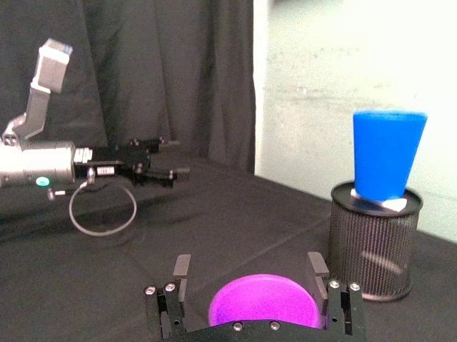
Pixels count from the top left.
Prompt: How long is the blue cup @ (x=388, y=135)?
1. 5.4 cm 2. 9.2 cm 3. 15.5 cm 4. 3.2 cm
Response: 2

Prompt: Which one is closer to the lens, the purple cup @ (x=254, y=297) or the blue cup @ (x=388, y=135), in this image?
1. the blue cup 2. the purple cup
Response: 2

